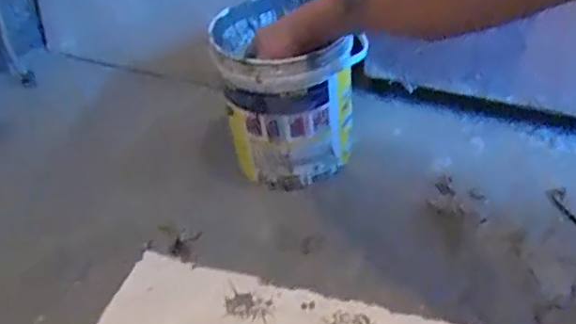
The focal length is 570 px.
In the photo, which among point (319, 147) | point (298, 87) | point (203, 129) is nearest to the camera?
point (298, 87)

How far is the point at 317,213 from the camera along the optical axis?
0.723 meters

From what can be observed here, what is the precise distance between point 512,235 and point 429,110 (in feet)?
0.836

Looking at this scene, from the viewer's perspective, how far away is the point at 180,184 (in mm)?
1014

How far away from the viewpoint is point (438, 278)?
606 mm

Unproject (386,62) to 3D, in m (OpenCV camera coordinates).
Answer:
(0.137, -0.138, 0.782)

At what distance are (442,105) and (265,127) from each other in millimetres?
295

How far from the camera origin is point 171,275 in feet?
2.065

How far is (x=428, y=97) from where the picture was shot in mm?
836

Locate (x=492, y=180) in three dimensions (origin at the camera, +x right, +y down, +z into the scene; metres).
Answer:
(0.261, 0.023, 0.715)

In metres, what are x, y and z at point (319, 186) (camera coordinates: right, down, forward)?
(0.042, 0.031, 0.742)

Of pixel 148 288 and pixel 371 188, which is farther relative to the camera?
pixel 371 188

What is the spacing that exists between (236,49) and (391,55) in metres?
0.207

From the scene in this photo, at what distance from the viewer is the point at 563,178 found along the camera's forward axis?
70.5 centimetres

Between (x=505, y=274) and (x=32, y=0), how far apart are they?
2.885 feet

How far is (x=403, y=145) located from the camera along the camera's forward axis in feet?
2.542

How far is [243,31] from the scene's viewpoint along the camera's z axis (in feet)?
2.466

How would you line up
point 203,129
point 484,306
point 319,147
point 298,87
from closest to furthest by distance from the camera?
point 484,306 < point 298,87 < point 319,147 < point 203,129

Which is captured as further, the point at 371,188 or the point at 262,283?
the point at 371,188

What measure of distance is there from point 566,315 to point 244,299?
0.319 m

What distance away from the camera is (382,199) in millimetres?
720

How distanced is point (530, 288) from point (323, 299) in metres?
0.212

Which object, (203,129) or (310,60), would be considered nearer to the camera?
(310,60)
